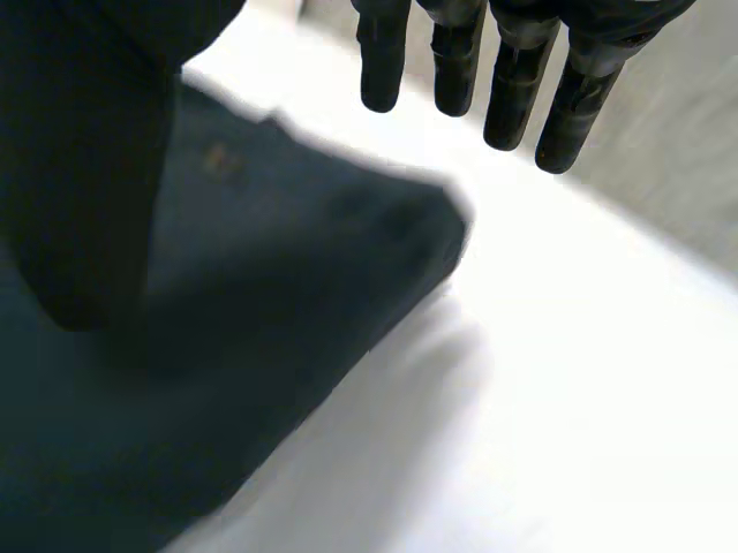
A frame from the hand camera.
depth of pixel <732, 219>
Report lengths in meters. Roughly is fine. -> 0.53 m.
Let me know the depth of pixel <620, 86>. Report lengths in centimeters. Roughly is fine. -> 57 cm.
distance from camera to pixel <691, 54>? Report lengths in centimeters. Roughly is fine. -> 52 cm.
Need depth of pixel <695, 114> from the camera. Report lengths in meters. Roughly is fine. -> 0.53 m.
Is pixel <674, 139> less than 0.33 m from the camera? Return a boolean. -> False
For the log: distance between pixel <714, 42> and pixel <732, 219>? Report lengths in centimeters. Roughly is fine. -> 20 cm.
